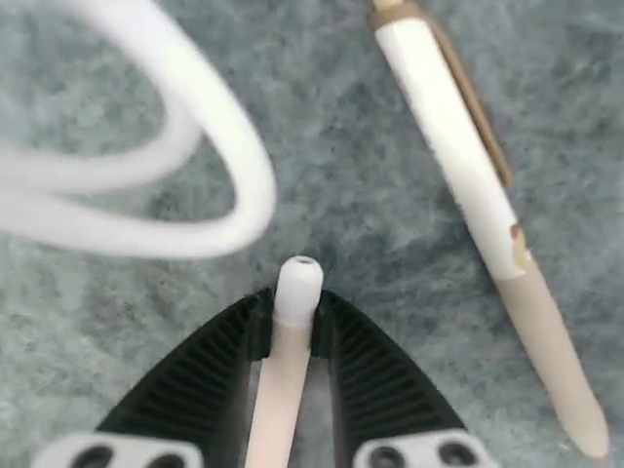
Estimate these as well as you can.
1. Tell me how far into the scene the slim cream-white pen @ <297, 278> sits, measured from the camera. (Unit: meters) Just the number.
0.107
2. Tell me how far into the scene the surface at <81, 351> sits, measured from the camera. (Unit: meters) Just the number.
0.126
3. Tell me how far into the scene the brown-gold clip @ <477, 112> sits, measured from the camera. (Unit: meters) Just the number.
0.105
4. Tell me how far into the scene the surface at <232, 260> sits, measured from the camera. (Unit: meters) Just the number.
0.118
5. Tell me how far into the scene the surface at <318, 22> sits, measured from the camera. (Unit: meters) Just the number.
0.105
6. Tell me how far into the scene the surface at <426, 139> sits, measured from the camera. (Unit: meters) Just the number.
0.108
